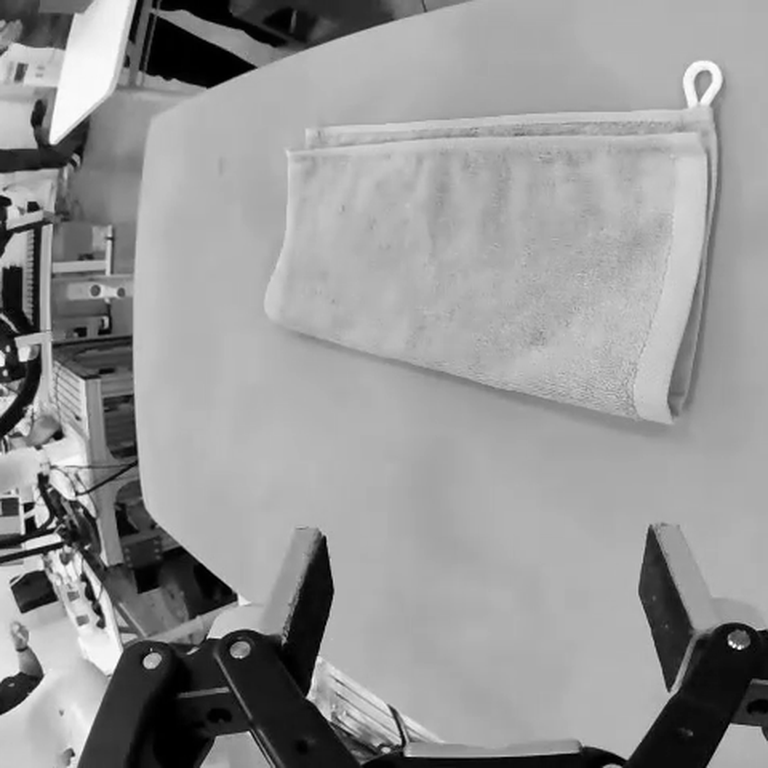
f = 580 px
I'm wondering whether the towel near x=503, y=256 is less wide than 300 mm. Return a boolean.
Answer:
true
